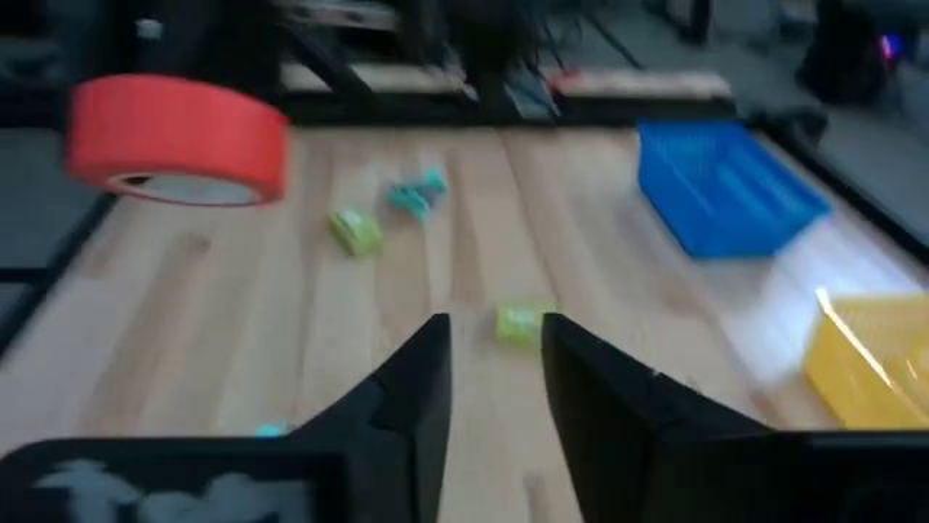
the yellow basket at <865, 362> depth along approach from the jaw tips (inches):
5.5
sideways move to the small green box at <356, 230> (inches):
3.9 to the left
the yellow basket offset above or below gripper aim (wrist camera) (inches):
3.8 down
the yellow basket horizontal side vs hand:
right
shift to point the fingers at the red tape roll (inches):
3.5 to the left, 1.7 up
